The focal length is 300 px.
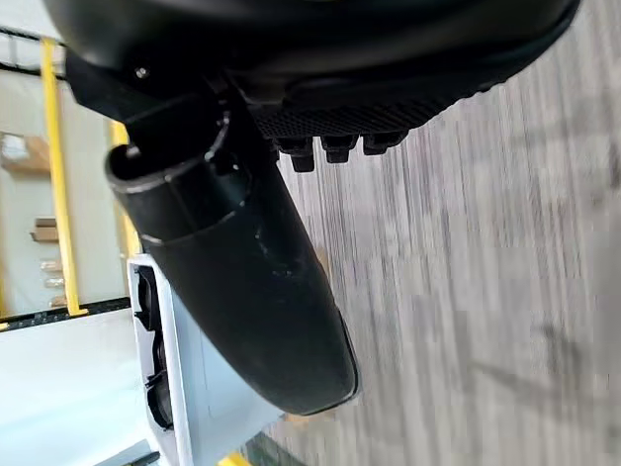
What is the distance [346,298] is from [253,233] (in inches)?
35.17

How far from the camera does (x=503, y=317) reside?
1.962 ft

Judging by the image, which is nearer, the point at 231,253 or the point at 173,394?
the point at 231,253

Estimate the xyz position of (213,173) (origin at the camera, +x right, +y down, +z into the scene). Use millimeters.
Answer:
(-20, -12, 60)

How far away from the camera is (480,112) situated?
0.615 m

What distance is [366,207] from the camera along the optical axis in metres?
0.855

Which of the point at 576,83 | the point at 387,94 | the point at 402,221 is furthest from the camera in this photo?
the point at 402,221

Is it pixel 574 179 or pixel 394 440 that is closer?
pixel 574 179

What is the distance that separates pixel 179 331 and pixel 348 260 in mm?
507

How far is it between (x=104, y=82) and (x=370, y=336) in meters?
0.903

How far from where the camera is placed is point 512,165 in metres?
0.575

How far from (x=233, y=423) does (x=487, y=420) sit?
566 millimetres

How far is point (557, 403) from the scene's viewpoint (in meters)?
0.533

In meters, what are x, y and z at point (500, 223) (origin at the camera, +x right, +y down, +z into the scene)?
(0.378, -0.020, 0.597)

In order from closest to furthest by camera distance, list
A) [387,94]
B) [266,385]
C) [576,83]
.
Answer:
[387,94], [266,385], [576,83]

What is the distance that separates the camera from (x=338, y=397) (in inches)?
3.74

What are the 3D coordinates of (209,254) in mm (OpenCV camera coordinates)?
(-22, 5, 66)

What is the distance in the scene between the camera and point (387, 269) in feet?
2.660

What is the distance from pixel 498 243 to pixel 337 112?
2.131 ft

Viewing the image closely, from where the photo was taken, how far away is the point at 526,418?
57.1 centimetres

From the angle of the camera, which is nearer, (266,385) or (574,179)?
(266,385)

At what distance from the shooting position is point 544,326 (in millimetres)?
546

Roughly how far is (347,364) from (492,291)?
635 millimetres
